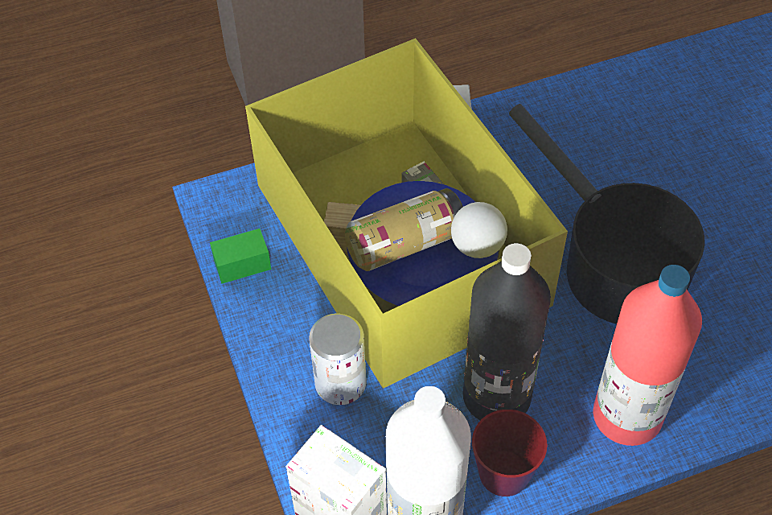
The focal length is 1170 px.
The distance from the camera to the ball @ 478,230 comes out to 145 cm.
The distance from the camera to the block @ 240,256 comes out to 157 cm.
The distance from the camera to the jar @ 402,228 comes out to 148 cm.
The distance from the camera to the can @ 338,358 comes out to 139 cm.
